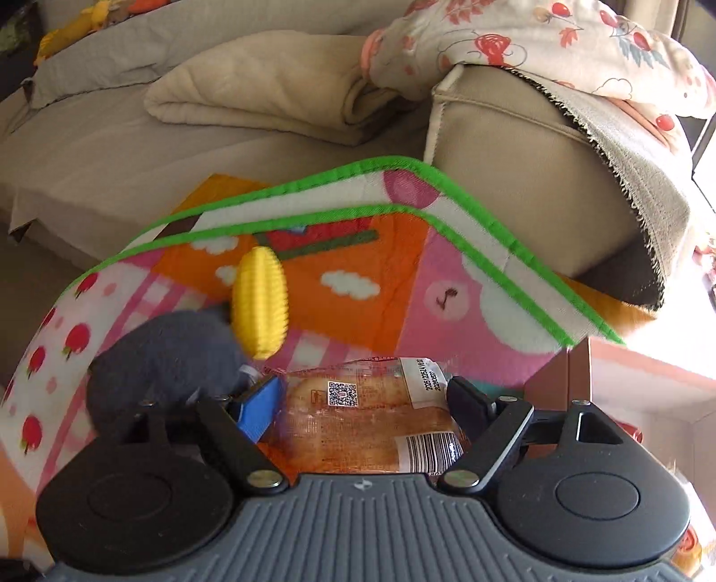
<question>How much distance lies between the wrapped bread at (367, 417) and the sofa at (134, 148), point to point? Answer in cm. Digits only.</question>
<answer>65.0</answer>
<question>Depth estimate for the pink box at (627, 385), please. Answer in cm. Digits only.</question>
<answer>14.6</answer>
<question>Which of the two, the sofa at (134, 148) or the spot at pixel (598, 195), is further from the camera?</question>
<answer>sofa at (134, 148)</answer>
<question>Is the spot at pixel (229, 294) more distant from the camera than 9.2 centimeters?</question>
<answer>yep</answer>
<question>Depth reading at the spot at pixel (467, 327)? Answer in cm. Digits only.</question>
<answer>21.5</answer>
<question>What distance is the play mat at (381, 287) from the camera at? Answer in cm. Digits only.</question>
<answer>22.9</answer>
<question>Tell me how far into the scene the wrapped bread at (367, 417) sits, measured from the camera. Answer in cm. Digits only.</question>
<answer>11.5</answer>
